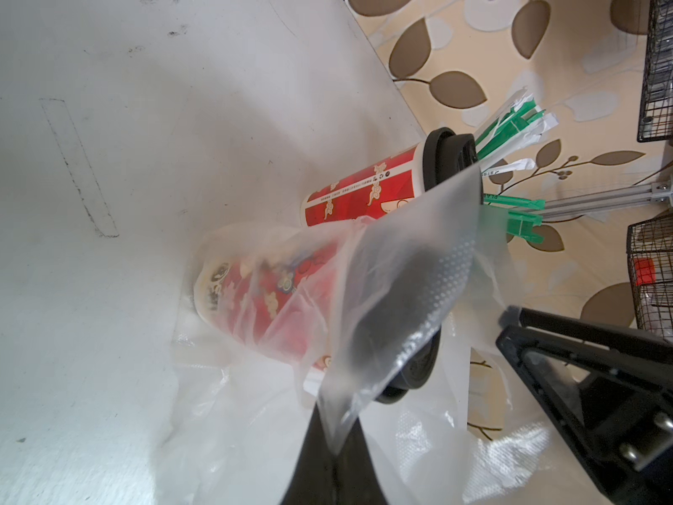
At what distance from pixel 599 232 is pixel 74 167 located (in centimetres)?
95.6

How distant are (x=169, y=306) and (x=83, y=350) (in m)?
0.055

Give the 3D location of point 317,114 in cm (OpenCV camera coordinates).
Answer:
(-2.5, -16.8, 36.7)

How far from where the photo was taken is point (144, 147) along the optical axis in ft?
0.718

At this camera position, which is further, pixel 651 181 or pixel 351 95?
pixel 651 181

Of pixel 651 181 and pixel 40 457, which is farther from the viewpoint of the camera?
pixel 651 181

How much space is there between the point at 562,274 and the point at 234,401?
0.799 meters

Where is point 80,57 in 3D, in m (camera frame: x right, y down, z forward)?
(-0.179, -0.128, 0.195)

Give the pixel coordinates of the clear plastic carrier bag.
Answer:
(238, 437)

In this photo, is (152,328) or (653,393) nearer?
(653,393)

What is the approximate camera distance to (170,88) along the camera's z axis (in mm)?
237

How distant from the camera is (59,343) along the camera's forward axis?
176mm

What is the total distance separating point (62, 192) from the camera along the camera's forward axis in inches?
7.17

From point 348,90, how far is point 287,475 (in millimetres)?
465

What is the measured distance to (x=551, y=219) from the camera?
75.8 centimetres

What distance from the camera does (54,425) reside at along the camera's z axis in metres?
0.171

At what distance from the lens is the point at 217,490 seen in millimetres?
238

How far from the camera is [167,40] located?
23.8 centimetres
